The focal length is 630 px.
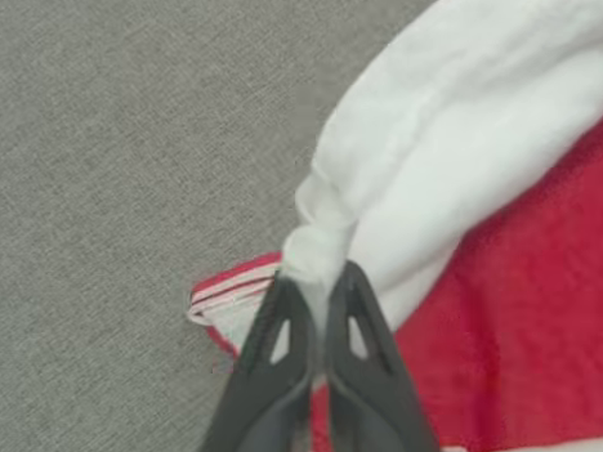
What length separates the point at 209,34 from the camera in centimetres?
26.6

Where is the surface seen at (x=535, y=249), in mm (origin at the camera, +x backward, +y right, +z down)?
(-211, 79, 8)

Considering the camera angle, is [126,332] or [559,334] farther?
[126,332]

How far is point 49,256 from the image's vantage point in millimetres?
236

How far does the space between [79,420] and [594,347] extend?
0.171 meters

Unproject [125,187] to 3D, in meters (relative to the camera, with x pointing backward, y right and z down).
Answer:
(-0.242, -0.068, -0.015)

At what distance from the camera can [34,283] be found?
23.3 centimetres

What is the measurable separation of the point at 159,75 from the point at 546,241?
6.47 inches

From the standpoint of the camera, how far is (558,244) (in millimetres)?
210

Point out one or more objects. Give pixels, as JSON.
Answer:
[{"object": "white sleeve", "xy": [487, 120]}]

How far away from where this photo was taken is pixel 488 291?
0.207m

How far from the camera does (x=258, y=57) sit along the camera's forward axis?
0.841 feet

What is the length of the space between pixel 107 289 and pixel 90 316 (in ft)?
0.037

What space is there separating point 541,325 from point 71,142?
19.0cm

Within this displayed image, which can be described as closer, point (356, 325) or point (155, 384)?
point (356, 325)

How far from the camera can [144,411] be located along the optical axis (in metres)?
0.210

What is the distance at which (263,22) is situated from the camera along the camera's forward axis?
0.263m

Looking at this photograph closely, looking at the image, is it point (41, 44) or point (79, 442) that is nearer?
point (79, 442)
